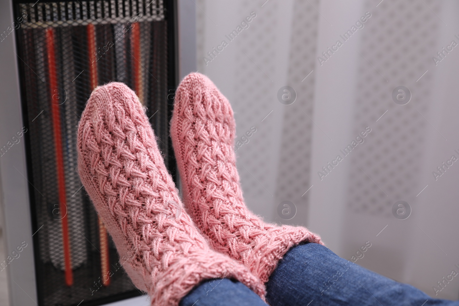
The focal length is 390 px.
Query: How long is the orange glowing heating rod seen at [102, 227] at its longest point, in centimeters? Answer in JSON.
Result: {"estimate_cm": 30.3}
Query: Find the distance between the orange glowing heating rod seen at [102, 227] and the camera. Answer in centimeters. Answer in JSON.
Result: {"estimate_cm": 45.5}
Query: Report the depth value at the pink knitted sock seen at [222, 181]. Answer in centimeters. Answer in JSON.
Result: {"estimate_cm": 45.8}
